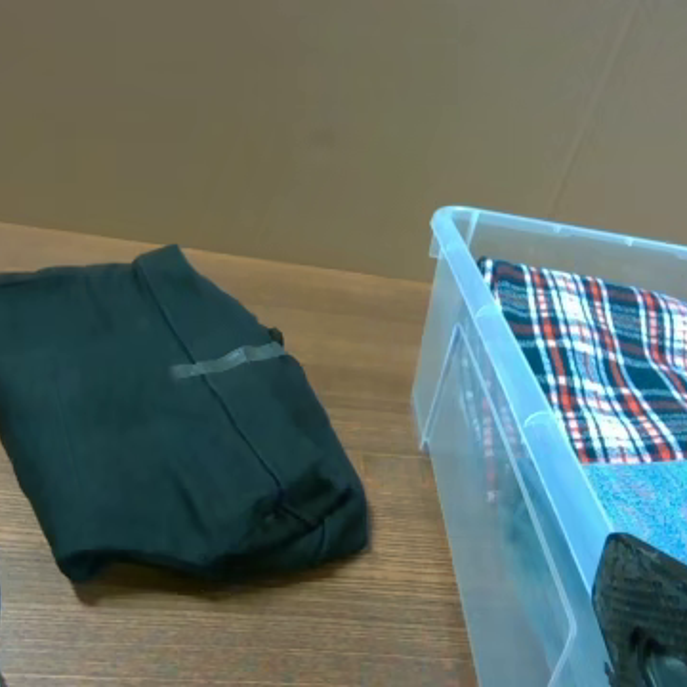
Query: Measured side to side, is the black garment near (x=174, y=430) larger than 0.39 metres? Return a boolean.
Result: False
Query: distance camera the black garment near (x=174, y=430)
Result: 31.6 centimetres
